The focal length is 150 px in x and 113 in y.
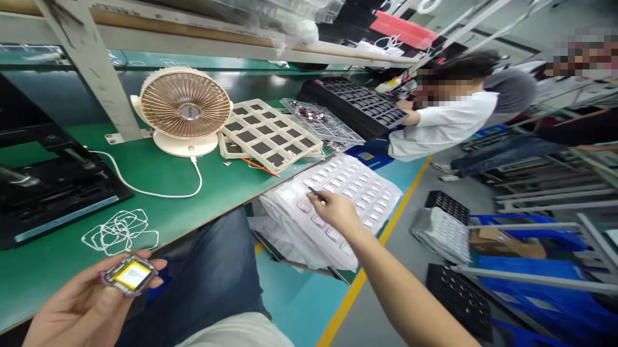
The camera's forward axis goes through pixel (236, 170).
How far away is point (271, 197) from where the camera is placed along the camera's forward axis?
48.5 centimetres

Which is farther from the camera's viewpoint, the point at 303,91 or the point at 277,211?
the point at 303,91

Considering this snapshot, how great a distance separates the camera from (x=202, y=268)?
0.390 m

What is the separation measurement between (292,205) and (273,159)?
8.00 inches

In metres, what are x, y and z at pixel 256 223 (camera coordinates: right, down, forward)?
(0.118, 0.423, 0.918)

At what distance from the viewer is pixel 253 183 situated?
0.372m

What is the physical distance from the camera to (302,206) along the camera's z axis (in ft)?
1.534

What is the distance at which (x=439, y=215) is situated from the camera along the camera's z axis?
4.929 feet

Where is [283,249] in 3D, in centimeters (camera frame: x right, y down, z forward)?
(26.7, 61.4, 89.0)

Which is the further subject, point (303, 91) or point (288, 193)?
point (303, 91)

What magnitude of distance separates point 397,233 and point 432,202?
92.6 centimetres

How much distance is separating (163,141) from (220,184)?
19.3 centimetres

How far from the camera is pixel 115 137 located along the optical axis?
1.144 feet

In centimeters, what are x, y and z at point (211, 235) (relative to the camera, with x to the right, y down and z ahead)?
(-7.5, 25.0, 44.0)

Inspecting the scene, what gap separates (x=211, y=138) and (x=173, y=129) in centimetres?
12.3

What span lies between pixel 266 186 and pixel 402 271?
0.300 m

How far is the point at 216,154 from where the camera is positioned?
0.394m

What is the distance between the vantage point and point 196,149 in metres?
0.372

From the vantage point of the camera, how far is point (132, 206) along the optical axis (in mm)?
275

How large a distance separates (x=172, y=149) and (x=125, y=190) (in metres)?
0.147
